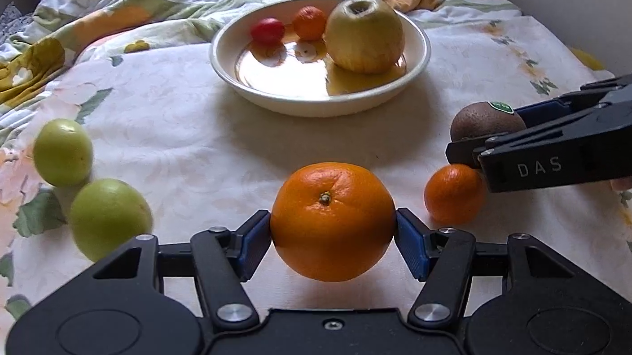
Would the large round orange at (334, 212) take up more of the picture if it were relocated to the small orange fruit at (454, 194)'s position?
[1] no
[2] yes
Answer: 1
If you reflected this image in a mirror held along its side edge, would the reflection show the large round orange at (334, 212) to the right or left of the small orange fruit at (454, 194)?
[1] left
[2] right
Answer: 2
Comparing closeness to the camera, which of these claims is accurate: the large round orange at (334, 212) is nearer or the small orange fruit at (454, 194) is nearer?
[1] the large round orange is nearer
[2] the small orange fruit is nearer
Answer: 1
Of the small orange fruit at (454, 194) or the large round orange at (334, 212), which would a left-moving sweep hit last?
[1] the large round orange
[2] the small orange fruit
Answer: 1
